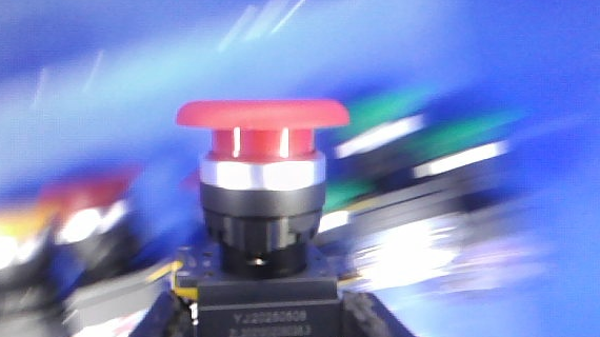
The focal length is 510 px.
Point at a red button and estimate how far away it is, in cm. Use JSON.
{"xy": [255, 130], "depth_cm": 10.6}
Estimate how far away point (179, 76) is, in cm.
23.0
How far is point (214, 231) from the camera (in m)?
0.116
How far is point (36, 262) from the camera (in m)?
0.194
